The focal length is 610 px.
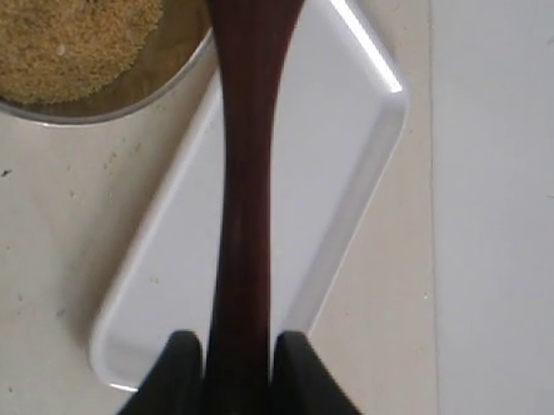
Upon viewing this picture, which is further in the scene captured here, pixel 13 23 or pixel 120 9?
pixel 120 9

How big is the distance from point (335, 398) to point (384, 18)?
1.247ft

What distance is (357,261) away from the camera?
0.493m

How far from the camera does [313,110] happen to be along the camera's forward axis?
15.57 inches

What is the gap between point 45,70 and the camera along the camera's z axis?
0.196 meters

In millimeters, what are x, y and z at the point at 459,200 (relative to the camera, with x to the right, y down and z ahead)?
(160, -6, 556)

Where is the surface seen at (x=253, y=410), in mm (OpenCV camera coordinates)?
(-4, 33, 101)

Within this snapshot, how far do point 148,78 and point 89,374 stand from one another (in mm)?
167

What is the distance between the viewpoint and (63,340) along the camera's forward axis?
0.960 ft

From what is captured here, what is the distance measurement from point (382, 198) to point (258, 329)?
1.325 feet

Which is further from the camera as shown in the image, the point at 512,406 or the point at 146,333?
the point at 512,406

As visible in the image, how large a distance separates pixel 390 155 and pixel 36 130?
0.283 m

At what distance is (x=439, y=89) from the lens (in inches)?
20.11

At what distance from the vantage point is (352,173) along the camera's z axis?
0.452 meters

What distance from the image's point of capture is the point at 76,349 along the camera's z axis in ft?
0.984

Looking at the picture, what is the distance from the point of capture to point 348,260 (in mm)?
482

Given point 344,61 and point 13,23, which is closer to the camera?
point 13,23

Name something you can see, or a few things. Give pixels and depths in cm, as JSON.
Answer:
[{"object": "small round shiny steel bowl", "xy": [134, 91], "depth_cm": 21.7}, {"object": "flat white rectangular plastic tray", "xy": [345, 201], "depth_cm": 45.3}]
